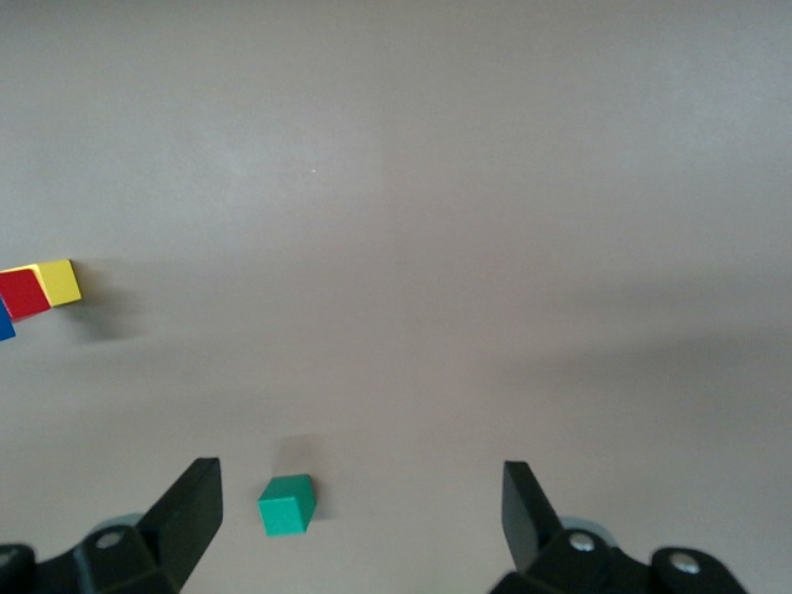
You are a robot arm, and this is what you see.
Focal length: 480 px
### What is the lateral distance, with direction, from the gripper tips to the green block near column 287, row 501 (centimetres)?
Left 11.5 cm

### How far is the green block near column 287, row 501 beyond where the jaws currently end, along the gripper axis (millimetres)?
Approx. 367 mm

